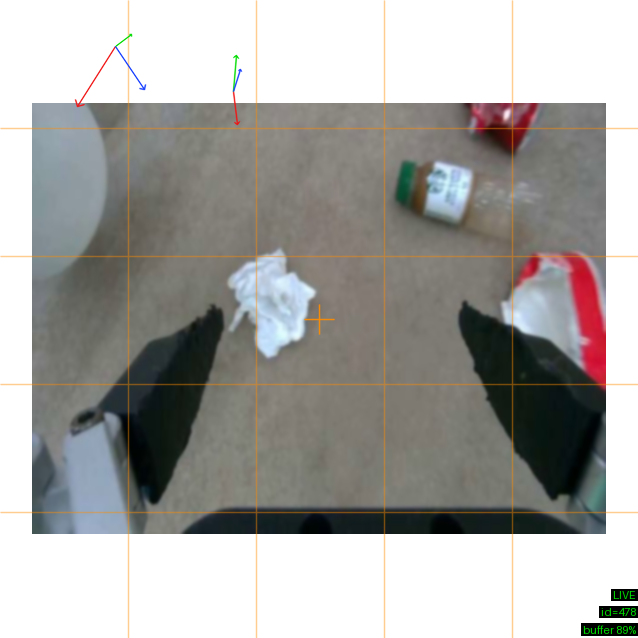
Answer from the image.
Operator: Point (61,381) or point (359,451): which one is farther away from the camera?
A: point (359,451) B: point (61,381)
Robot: B: point (61,381)
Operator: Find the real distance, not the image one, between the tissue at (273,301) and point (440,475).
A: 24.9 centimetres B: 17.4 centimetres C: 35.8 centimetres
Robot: A: 24.9 centimetres
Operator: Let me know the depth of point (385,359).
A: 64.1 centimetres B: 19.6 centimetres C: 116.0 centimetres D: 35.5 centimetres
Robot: D: 35.5 centimetres
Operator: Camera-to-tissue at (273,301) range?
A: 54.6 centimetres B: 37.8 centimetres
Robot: B: 37.8 centimetres
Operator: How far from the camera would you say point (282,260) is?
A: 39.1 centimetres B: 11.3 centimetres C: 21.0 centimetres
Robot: A: 39.1 centimetres
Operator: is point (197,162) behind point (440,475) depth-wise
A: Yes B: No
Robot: A: Yes
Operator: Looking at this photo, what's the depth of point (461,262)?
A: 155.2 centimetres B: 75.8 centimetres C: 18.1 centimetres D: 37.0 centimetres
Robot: D: 37.0 centimetres
